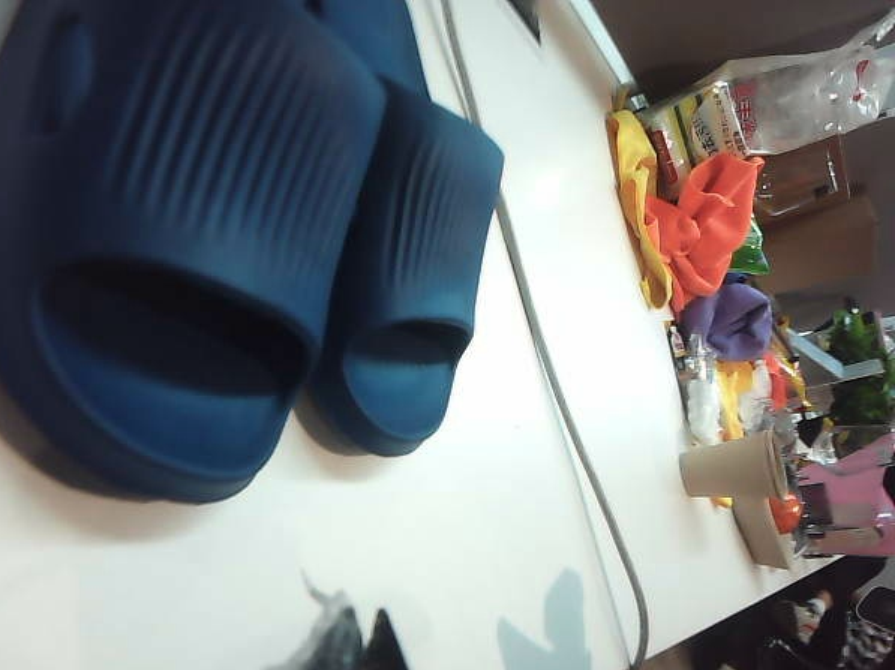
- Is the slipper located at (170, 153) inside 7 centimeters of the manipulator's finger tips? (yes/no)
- no
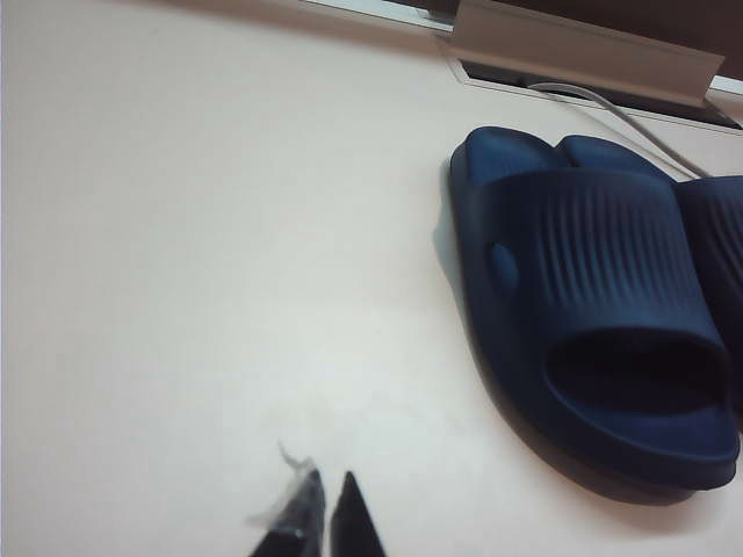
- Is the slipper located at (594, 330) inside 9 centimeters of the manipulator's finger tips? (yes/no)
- no
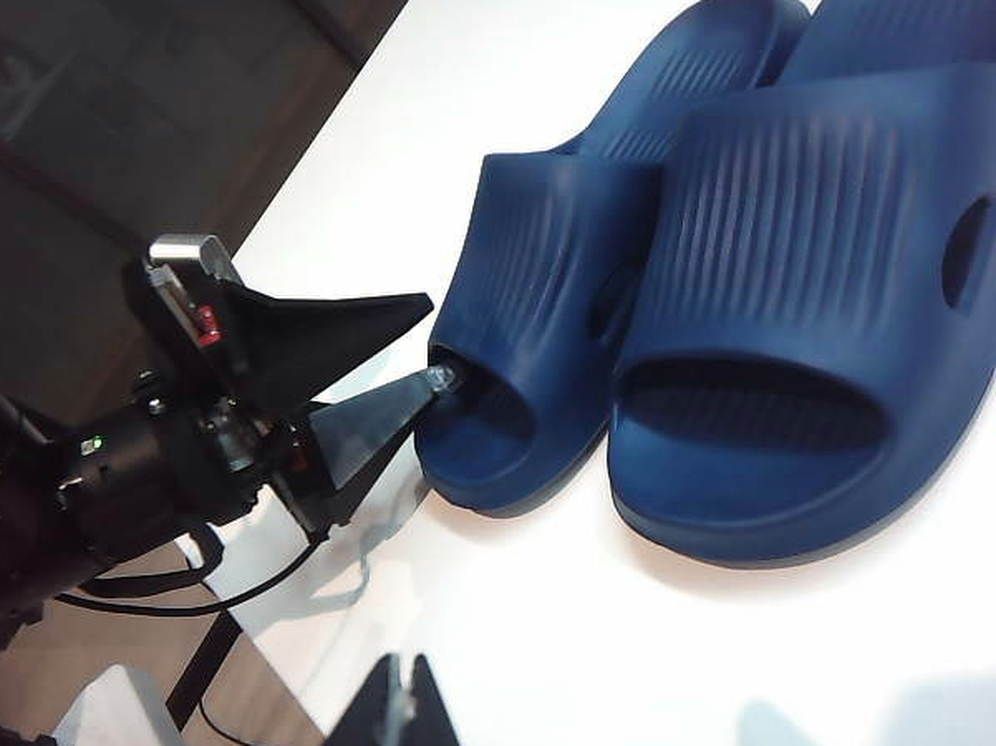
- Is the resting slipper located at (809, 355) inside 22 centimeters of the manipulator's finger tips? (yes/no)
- yes
